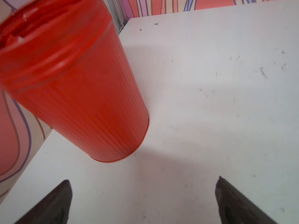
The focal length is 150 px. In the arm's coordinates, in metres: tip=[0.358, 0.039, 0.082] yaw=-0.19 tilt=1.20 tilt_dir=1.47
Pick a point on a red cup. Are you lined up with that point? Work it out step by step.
Red cup: pixel (67, 83)
Where the gripper would land, going straight down: (157, 208)
Gap right in the image ~ -0.039 m
Gap up in the image ~ 0.049 m
Image right, in the arm's axes = (cos(yaw), sin(yaw)) = (cos(-0.19), sin(-0.19)) = (0.982, -0.189)
Image up, in the arm's axes = (-sin(yaw), cos(yaw)) = (0.189, 0.982)
Move = gap right * image right + gap up * image up = -0.039 * (0.982, -0.189) + 0.049 * (0.189, 0.982) = (-0.029, 0.055) m
New position = tip + move = (0.358, 0.039) + (-0.029, 0.055) = (0.329, 0.094) m
Length of the move = sqrt((-0.029)**2 + 0.055**2) = 0.062 m
Lined up (within 0.02 m)? 0.062 >= 0.02, so no
